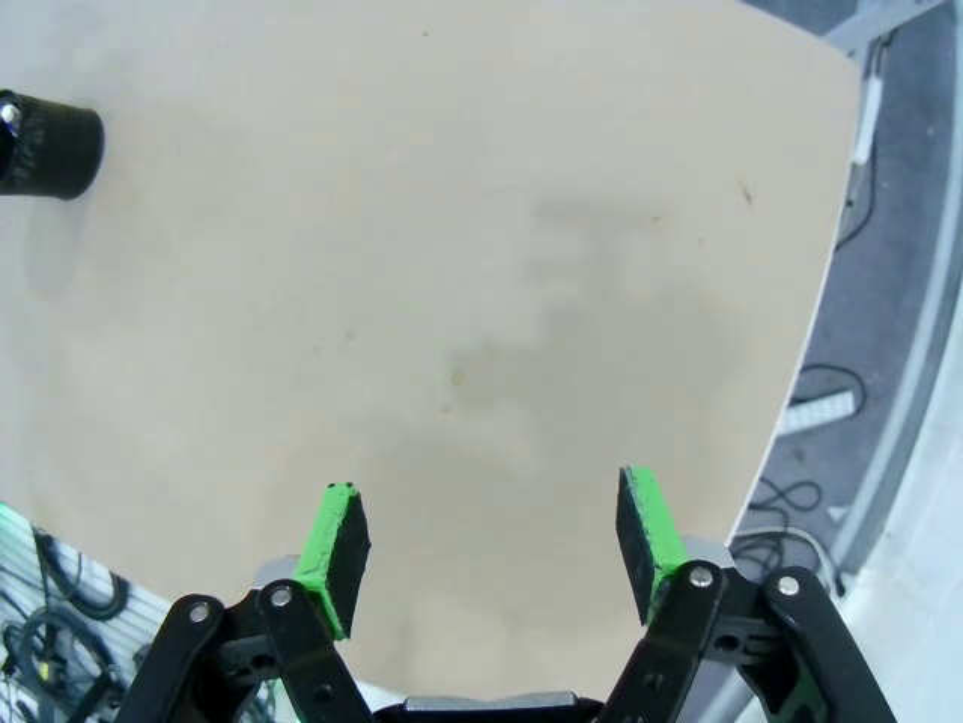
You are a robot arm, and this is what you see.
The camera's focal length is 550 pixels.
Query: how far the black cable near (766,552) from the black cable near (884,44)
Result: roughly 1.482m
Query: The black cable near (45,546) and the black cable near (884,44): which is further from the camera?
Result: That would be the black cable near (884,44).
